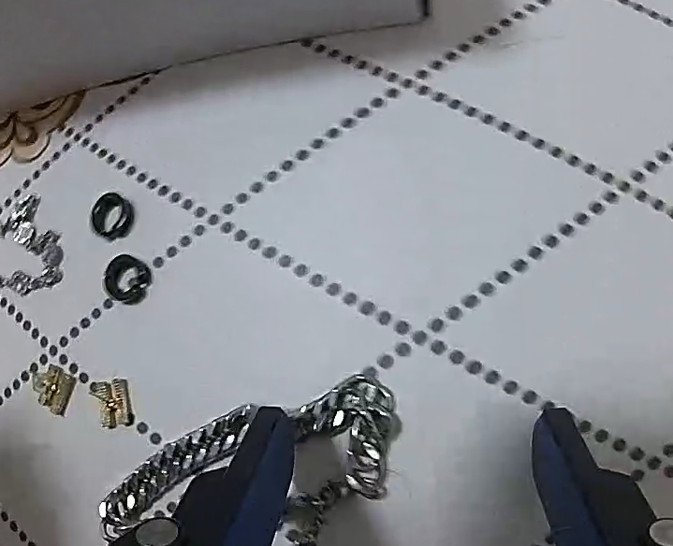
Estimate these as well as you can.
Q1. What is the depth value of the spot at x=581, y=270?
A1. approx. 12.7 centimetres

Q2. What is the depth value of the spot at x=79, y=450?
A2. approx. 14.7 centimetres

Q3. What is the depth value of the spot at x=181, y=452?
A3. approx. 13.8 centimetres

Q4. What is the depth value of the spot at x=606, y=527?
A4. approx. 7.3 centimetres

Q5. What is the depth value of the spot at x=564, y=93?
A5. approx. 13.7 centimetres

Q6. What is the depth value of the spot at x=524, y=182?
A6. approx. 13.5 centimetres

